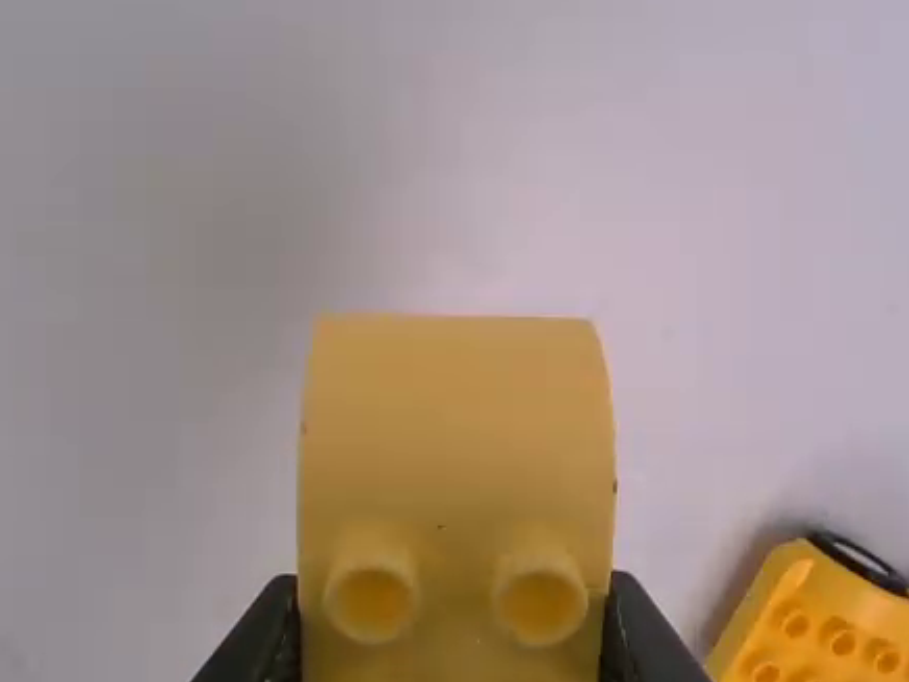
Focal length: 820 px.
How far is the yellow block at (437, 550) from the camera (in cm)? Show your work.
Real size ~ 3.2 cm
Opposite edges: (298, 549), (608, 553)
Size in pixels = sqrt((608 - 298)**2 + (553 - 549)**2) = 310 px
Depth = focal length * real size / size in pixels = 820 * 3.2 / 310 = 8.5 cm
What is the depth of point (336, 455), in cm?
8.5
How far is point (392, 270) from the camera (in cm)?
20.0
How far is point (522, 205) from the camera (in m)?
0.201
